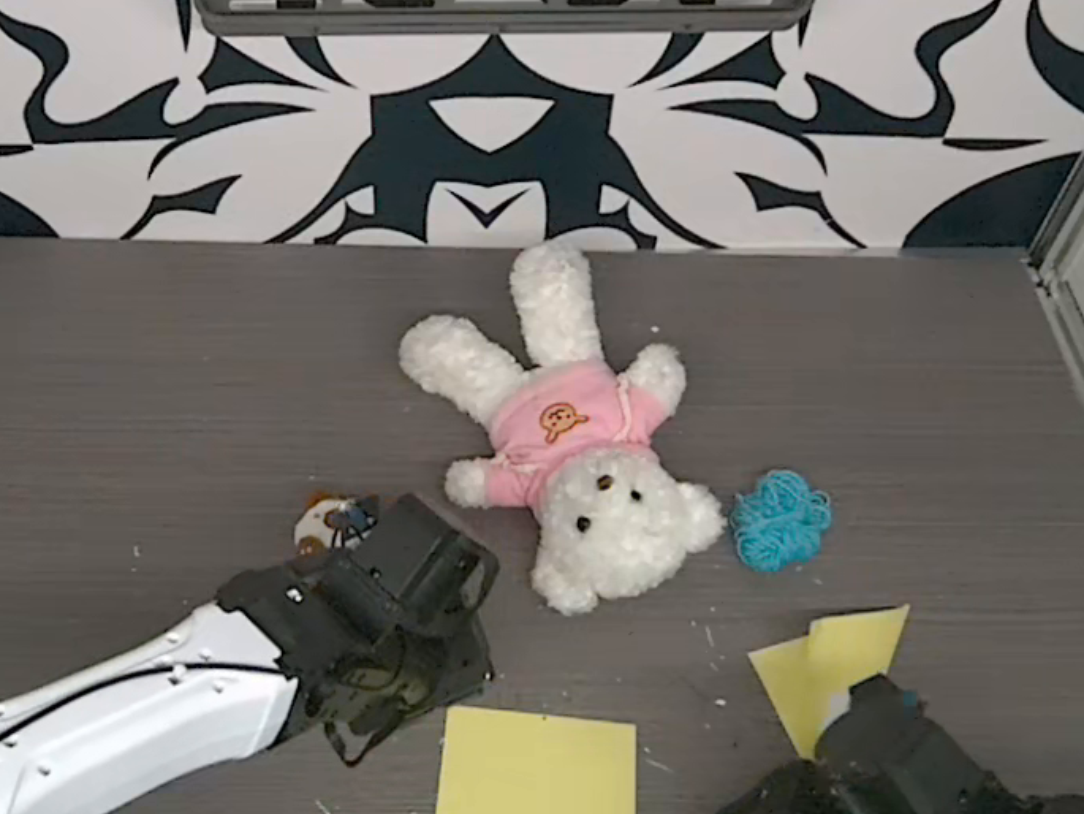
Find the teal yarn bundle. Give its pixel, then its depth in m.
(780, 526), 1.000 m
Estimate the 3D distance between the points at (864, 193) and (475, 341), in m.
0.456
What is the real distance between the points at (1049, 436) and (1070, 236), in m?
0.241
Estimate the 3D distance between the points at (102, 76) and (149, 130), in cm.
6.7
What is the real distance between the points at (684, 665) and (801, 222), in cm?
51.9
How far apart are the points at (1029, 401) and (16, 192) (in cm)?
101.4
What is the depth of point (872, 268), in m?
1.259
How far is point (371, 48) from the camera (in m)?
1.088
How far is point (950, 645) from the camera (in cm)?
95.8
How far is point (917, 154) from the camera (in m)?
1.182
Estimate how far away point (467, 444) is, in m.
1.057
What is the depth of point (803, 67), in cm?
110.7
